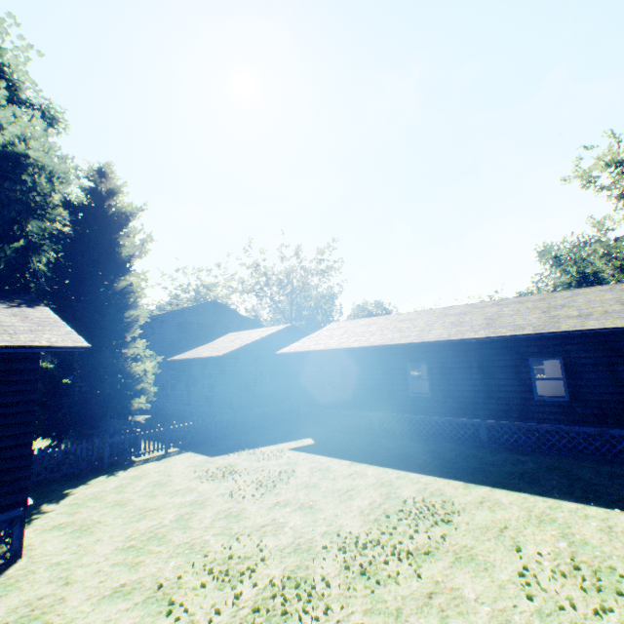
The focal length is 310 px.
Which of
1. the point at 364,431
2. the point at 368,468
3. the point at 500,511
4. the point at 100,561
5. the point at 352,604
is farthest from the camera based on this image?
the point at 364,431

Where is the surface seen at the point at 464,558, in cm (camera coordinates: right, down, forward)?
(294, 474, 601)

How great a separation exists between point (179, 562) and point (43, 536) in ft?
13.3

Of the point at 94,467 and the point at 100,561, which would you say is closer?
the point at 100,561

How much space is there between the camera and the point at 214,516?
8.17 metres

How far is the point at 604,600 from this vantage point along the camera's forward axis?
15.8 feet

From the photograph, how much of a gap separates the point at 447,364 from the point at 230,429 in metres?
12.0

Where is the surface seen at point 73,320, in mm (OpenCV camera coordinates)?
(-11312, 393, 14805)

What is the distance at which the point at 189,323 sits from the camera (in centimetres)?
2877

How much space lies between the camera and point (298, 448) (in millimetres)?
14062

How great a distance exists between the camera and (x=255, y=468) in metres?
11.7

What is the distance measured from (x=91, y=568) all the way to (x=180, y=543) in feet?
5.45

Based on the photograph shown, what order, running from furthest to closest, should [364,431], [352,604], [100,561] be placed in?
[364,431], [100,561], [352,604]

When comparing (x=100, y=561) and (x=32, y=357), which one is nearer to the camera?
(x=100, y=561)

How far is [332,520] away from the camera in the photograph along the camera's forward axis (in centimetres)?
768

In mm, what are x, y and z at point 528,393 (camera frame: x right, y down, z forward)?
(8490, 3186, 12211)

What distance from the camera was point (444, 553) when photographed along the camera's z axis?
6.19m

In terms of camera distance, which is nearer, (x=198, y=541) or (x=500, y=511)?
(x=198, y=541)

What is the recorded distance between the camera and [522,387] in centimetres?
1236

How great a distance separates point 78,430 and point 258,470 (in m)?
9.34

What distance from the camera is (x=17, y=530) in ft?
21.8

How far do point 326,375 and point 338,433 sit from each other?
3251 mm

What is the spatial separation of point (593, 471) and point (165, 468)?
14917 millimetres
